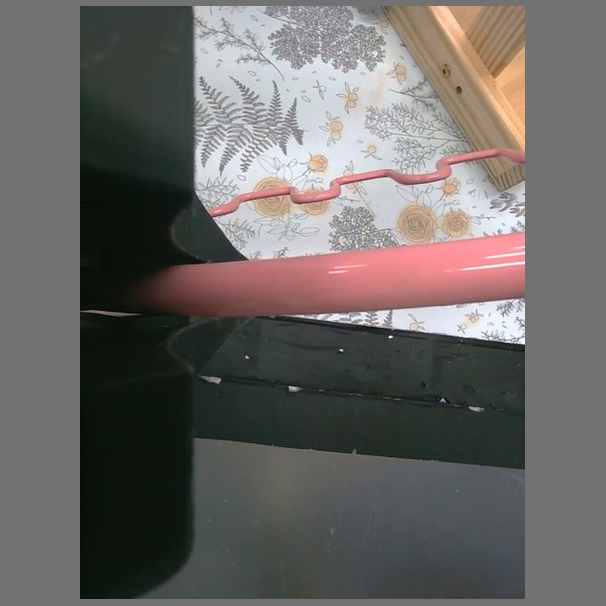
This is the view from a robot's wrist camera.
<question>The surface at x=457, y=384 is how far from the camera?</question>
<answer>About 36.2 centimeters</answer>
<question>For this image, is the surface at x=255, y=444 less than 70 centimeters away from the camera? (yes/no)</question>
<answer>Yes</answer>
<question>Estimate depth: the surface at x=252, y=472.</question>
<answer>About 33.8 centimeters</answer>
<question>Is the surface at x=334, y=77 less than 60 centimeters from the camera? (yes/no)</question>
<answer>Yes</answer>
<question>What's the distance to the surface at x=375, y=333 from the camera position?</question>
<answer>About 35.9 centimeters</answer>
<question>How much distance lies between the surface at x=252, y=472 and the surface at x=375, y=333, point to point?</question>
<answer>About 17.6 centimeters</answer>
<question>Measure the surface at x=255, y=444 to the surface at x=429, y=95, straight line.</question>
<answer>About 39.4 centimeters</answer>
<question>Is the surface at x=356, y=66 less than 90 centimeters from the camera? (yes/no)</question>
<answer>Yes</answer>
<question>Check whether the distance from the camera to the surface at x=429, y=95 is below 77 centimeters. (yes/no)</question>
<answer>Yes</answer>
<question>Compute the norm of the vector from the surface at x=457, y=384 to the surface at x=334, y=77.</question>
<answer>About 33.6 centimeters</answer>
